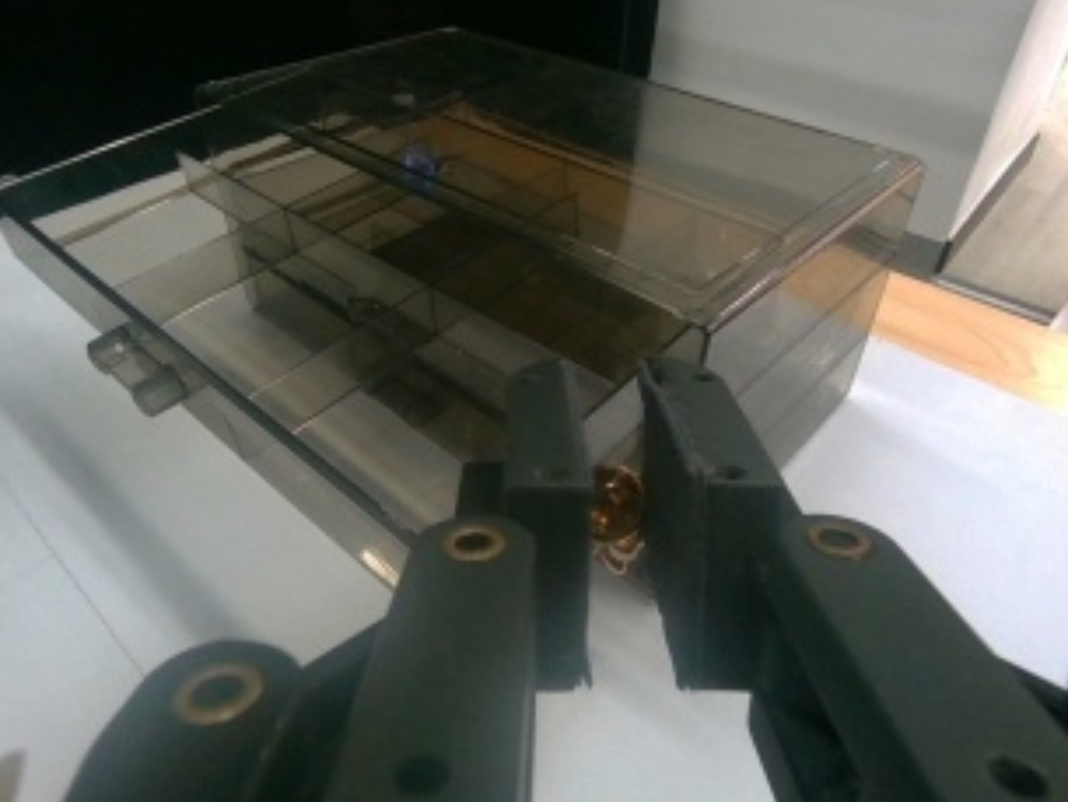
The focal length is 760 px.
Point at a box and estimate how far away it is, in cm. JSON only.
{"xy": [355, 306], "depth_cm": 27.4}
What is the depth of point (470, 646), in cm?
5.9
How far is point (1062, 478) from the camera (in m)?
0.274
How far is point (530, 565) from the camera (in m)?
0.069
